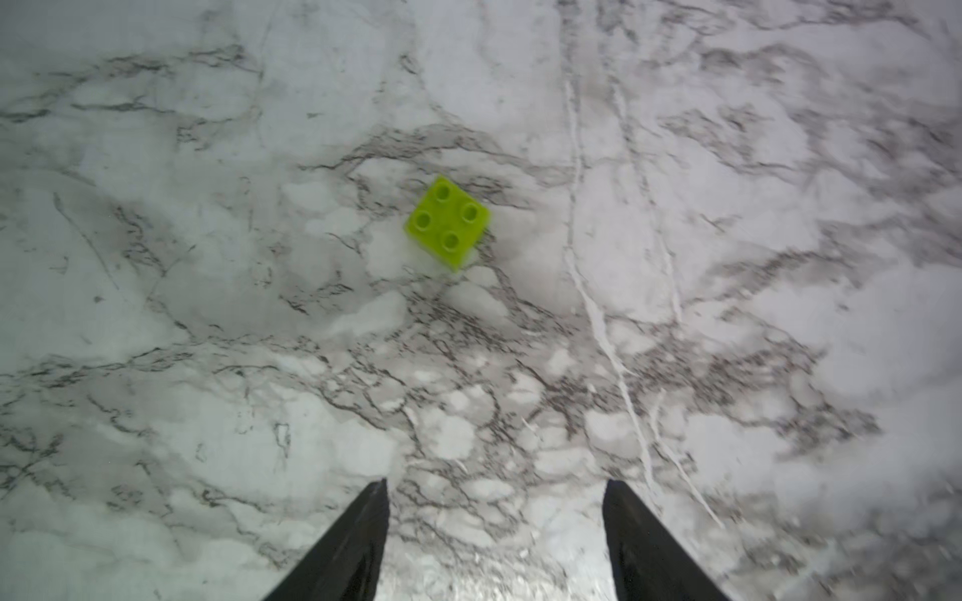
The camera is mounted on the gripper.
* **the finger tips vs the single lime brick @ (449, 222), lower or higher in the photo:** lower
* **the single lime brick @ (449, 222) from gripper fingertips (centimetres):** 11.2
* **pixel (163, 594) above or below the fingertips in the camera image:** below
